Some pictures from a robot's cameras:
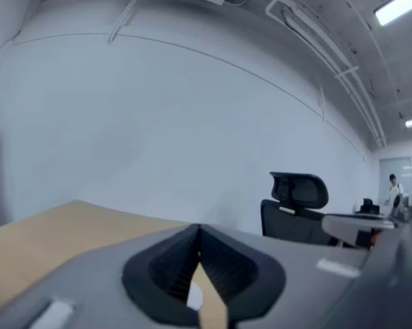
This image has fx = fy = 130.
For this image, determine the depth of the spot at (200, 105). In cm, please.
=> The distance from the camera to the spot at (200, 105) is 95.1 centimeters.
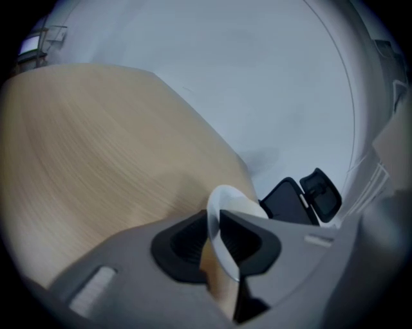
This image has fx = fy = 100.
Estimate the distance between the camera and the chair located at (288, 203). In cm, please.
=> From where the picture was taken, the chair located at (288, 203) is about 54.2 centimeters away.
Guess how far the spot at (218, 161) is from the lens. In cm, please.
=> The camera sees the spot at (218, 161) at a depth of 37.9 centimeters.
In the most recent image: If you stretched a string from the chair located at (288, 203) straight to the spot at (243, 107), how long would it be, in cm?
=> As the crow flies, the chair located at (288, 203) to the spot at (243, 107) is 71.3 centimeters.
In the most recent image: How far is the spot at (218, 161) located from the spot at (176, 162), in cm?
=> Measured in 3D, the distance from the spot at (218, 161) to the spot at (176, 162) is 20.2 centimeters.
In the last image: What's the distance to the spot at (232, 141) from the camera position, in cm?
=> The spot at (232, 141) lies at roughly 65.5 centimeters from the camera.
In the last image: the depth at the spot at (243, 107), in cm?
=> From the look of it, the spot at (243, 107) is 52.0 centimeters from the camera.
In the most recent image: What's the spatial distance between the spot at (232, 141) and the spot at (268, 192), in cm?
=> The straight-line distance between the spot at (232, 141) and the spot at (268, 192) is 81.1 centimeters.
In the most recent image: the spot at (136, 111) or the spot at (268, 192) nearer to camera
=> Between the spot at (268, 192) and the spot at (136, 111), the nearer to the camera turns out to be the spot at (136, 111).
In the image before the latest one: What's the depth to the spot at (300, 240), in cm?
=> From where the picture was taken, the spot at (300, 240) is about 56.3 centimeters away.
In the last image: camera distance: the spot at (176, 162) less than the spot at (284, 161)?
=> yes
